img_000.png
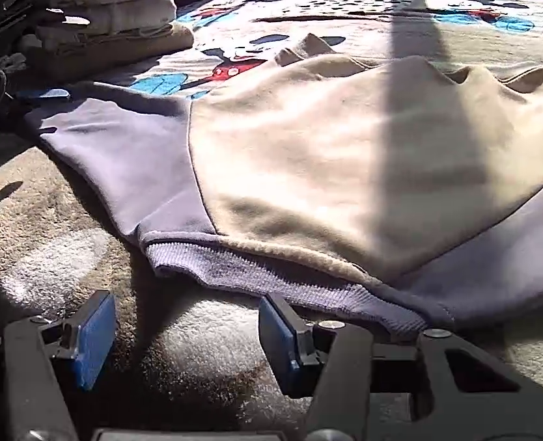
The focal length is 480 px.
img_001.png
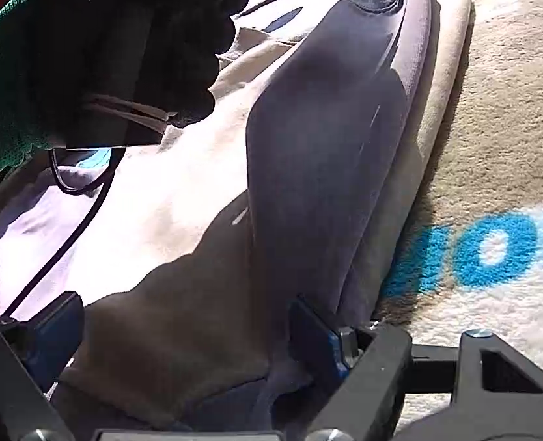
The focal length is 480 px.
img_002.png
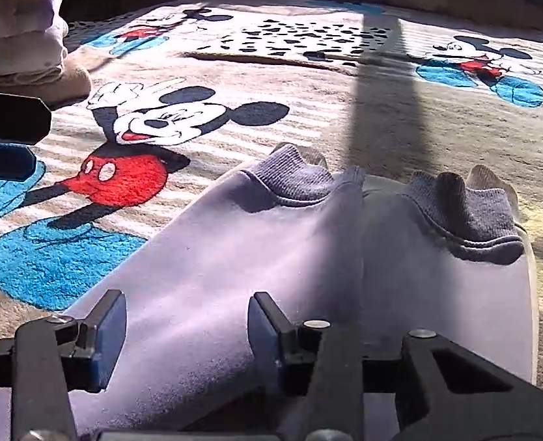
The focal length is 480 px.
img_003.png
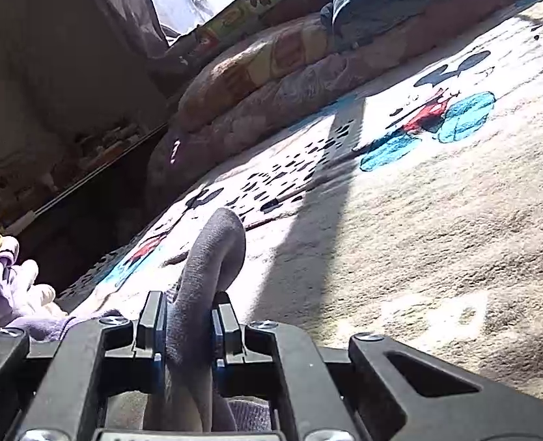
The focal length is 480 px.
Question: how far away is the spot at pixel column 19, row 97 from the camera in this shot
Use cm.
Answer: It's roughly 213.5 centimeters from the lens.

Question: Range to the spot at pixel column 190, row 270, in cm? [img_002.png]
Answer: Roughly 24.2 centimeters from the viewpoint.

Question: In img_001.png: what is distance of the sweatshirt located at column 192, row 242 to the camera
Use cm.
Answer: Somewhere near 23.9 centimeters.

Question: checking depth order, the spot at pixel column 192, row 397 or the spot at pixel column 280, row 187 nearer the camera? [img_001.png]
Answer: Going with the spot at pixel column 192, row 397.

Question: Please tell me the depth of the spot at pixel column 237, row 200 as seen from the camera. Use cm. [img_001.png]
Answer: Looks like 24.5 centimeters.

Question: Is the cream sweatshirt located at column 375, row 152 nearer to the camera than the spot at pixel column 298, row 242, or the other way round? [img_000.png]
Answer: The spot at pixel column 298, row 242.

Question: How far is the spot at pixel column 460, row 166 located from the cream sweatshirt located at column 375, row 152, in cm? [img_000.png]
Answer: The distance is about 6.2 centimeters.

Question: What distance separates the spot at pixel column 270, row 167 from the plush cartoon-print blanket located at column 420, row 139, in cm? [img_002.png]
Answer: approx 18.1 centimeters

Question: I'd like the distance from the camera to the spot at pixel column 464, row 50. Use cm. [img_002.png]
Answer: That's 74.2 centimeters.

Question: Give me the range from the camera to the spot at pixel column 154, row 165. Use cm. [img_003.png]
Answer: The depth is 160.4 centimeters.

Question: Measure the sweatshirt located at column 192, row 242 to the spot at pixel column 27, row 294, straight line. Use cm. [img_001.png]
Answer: Around 16.1 centimeters.

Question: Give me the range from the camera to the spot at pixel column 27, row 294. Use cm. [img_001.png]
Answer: The depth is 31.5 centimeters.

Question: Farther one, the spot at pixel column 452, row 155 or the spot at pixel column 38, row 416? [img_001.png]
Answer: The spot at pixel column 452, row 155 is further away.

